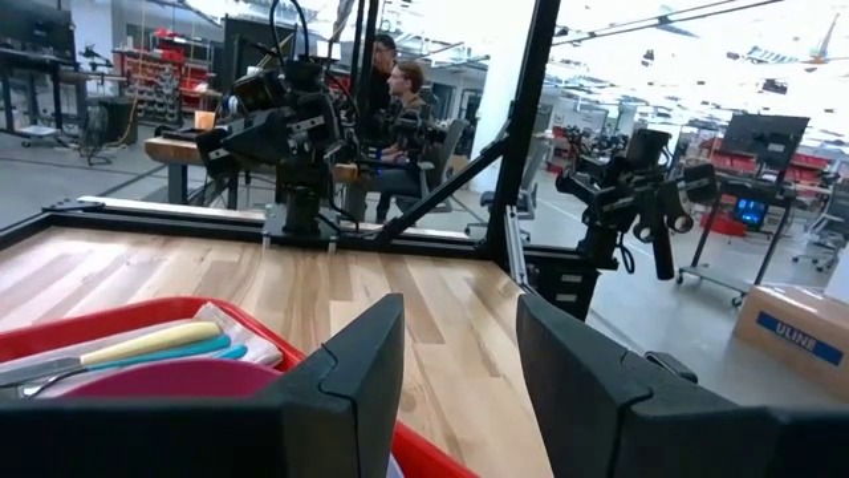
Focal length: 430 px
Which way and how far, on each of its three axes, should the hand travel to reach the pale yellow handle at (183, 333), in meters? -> 0.245 meters to the left, 0.166 meters down, 0.259 meters forward
